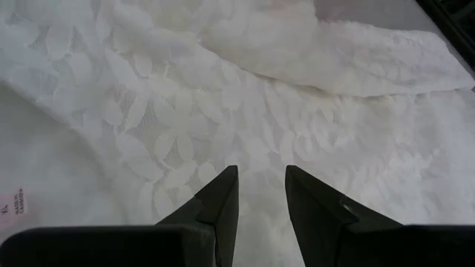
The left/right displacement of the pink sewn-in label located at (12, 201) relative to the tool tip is 11.0cm to the left.
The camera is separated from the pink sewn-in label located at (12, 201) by 10.5cm.
